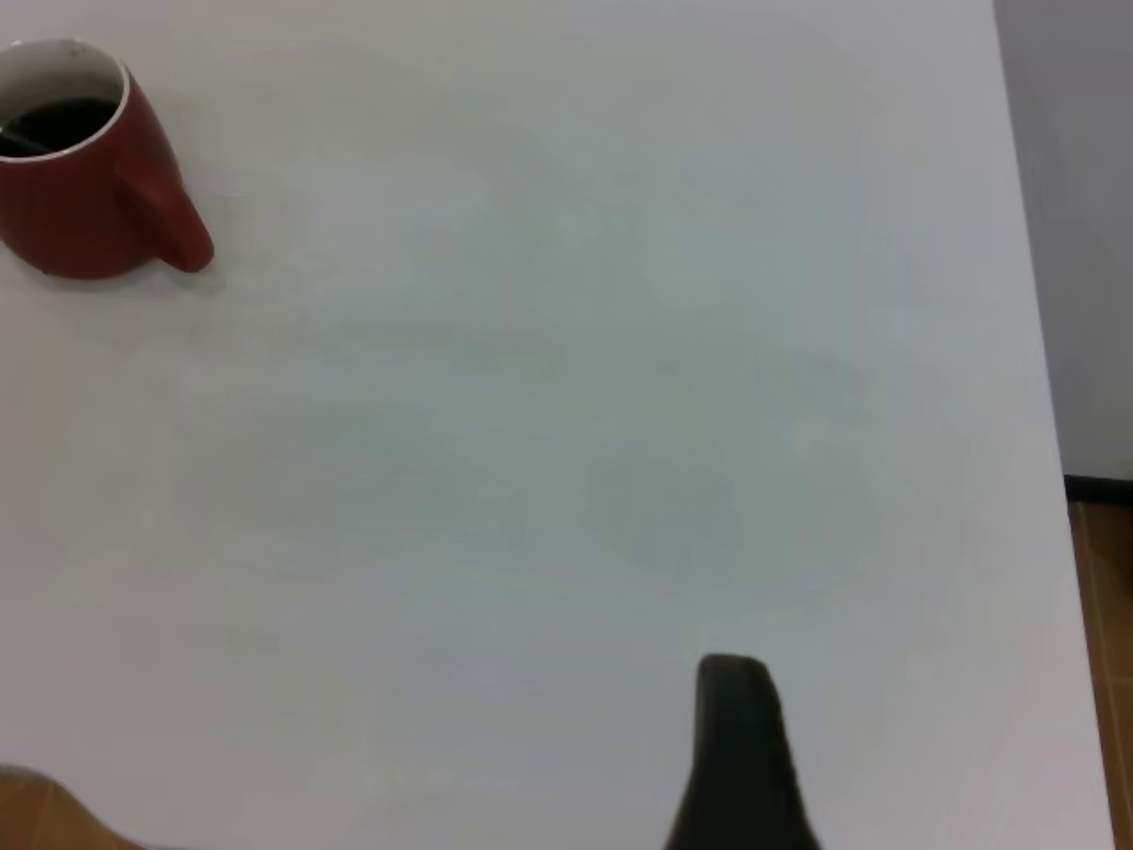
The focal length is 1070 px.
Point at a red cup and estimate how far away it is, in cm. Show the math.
Location: (96, 208)
Opposite edges: (107, 54), (107, 275)
Apparent size = 275 - 54 = 221 px
True size ≈ 10.9 cm
Distance from the camera = focal length * true size / apparent size = 1070 * 10.9 / 221 = 52.8 cm
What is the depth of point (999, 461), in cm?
55.1
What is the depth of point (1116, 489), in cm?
153.5
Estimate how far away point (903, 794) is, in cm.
47.2
